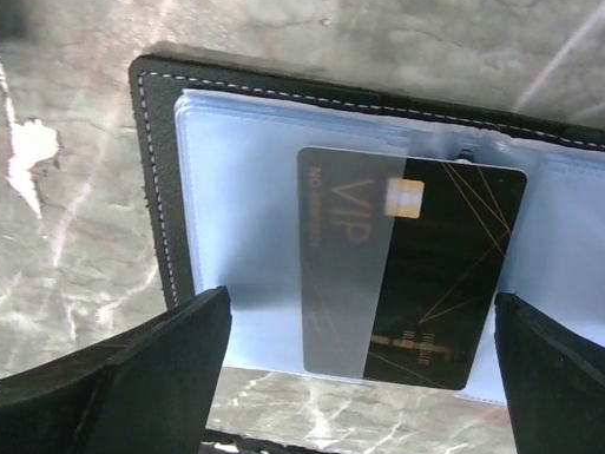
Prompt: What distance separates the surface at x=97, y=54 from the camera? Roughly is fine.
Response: About 13 centimeters.

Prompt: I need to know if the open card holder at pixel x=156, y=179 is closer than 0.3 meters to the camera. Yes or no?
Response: Yes

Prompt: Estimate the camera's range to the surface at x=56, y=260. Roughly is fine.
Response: It's roughly 18 centimeters from the lens.

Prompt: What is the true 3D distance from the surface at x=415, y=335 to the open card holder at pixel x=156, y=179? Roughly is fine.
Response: My estimate is 9 centimeters.

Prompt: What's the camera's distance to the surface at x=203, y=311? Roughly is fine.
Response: Depth: 13 centimeters.

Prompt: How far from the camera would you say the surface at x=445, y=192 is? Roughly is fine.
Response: Depth: 12 centimeters.

